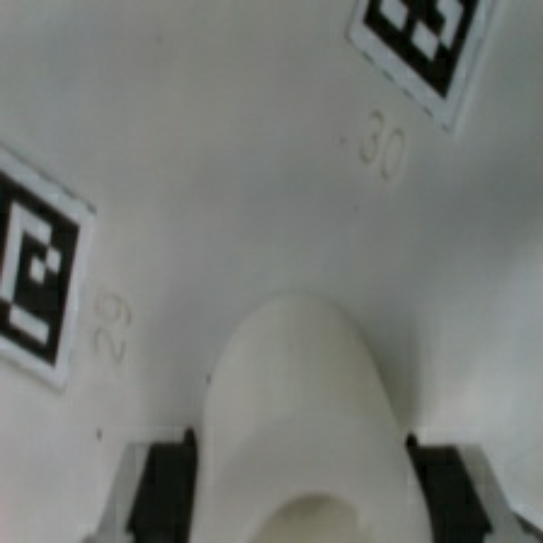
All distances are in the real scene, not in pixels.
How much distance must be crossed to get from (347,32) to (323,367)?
3.8 cm

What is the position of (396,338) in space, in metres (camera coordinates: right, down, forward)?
(0.028, 0.009, 0.089)

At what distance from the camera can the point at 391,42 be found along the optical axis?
7.7 cm

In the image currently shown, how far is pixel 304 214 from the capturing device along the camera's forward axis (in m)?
0.082

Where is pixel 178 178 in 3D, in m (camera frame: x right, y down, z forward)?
(-0.020, -0.010, 0.078)

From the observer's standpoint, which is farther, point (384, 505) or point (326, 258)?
point (326, 258)

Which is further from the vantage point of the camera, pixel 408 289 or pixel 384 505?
pixel 408 289

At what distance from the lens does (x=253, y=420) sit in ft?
0.200

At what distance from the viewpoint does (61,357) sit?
8.4 cm

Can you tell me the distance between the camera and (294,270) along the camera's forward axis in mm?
84

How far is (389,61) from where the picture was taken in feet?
0.254

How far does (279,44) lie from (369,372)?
4.0 centimetres

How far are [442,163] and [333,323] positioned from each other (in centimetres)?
3.1

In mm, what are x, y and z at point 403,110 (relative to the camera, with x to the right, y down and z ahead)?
(27, -18, 79)

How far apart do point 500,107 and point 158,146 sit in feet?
0.233

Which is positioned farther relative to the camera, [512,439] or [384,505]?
[512,439]

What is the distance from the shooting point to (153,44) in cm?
7.3

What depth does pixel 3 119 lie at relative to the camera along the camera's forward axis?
74mm

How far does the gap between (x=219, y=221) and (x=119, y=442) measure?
0.038 meters

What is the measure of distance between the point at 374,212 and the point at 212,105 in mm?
37

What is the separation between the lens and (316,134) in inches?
3.11
